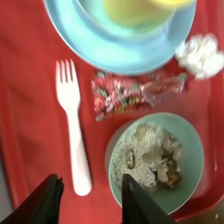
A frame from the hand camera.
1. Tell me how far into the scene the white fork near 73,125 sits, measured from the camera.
approx. 0.234 meters
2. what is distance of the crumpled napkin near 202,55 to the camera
approx. 0.234 meters
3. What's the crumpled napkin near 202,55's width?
approx. 0.051 meters
